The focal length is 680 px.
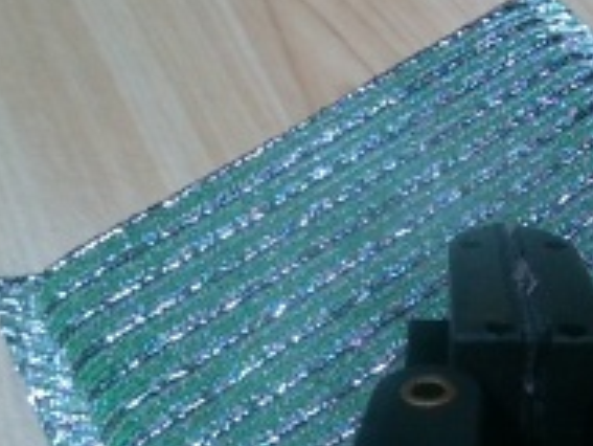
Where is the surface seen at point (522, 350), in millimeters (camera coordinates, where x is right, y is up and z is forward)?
(26, -14, 74)

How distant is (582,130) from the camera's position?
0.418ft

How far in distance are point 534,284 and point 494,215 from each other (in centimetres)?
3.6

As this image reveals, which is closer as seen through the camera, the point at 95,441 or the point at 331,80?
the point at 95,441

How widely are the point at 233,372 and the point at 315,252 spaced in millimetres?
26

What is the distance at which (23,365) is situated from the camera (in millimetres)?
141

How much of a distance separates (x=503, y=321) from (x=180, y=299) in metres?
0.064

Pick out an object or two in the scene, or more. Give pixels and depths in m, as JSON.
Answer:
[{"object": "glittery sponge", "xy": [403, 255], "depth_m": 0.118}]

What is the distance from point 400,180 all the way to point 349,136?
18mm

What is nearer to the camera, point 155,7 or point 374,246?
point 374,246

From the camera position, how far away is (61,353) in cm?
14.0

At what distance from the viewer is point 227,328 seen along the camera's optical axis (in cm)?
11.6

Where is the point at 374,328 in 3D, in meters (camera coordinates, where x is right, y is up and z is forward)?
(0.013, -0.017, 0.109)

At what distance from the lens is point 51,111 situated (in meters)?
0.177

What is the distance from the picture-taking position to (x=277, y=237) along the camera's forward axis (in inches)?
5.07

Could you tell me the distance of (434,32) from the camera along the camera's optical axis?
0.540 ft

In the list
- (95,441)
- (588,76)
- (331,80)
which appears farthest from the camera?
(331,80)

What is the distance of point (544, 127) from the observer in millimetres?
131
